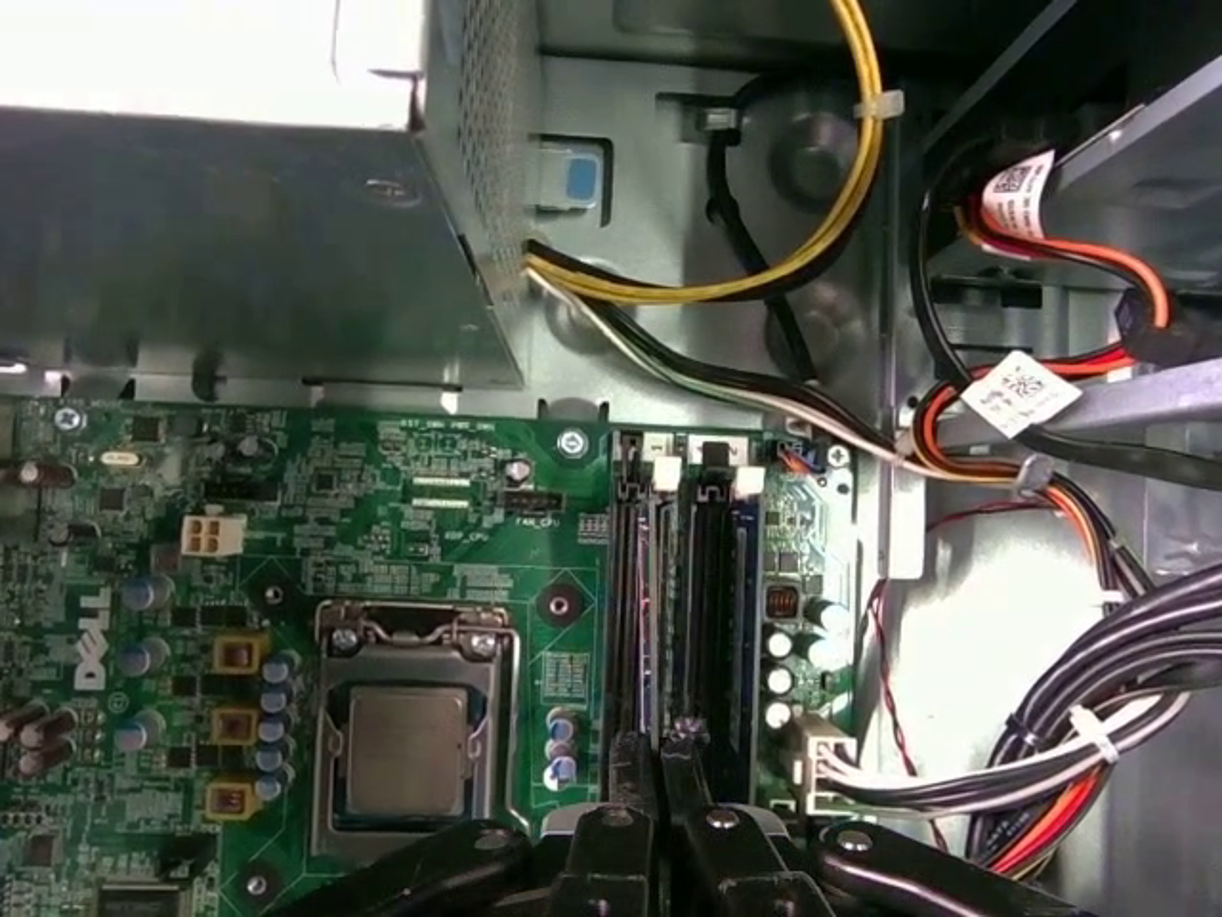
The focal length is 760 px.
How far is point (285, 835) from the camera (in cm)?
19.6
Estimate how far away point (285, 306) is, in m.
0.127
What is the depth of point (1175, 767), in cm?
22.7
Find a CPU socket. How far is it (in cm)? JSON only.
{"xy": [411, 734], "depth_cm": 19.4}
